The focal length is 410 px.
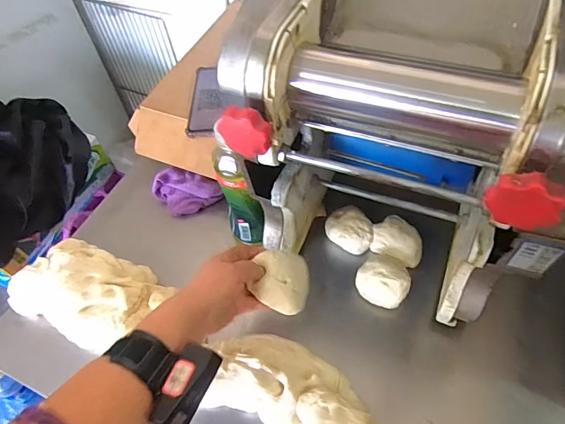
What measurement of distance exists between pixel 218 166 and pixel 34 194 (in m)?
0.556

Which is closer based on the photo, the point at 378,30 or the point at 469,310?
the point at 378,30

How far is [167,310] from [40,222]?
0.621 m

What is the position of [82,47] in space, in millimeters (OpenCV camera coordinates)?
(-581, -476, 1199)

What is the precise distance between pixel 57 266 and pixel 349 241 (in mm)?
401

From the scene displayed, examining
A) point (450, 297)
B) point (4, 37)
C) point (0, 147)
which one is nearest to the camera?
point (450, 297)

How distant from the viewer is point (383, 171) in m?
0.525

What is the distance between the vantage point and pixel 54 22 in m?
1.102

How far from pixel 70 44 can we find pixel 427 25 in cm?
110.7

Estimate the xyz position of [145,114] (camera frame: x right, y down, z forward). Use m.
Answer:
(-0.235, -0.166, 0.706)

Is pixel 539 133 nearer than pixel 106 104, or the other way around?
pixel 539 133

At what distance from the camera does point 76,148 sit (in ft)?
2.992

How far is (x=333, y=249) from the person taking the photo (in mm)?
619

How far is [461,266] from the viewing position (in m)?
0.460

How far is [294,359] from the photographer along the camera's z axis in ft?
1.605

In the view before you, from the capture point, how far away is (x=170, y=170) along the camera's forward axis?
2.304 feet

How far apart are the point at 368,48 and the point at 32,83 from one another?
1041 millimetres

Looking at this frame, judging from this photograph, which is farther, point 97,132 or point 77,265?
point 97,132

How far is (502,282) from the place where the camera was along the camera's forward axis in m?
0.570

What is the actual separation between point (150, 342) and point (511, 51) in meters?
0.405

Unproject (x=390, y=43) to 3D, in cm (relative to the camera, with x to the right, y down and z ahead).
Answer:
(10.2, -15.9, 38.8)

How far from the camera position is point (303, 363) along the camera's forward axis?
0.486 m

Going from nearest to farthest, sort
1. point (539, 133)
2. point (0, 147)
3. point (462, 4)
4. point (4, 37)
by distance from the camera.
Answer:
point (539, 133), point (462, 4), point (0, 147), point (4, 37)
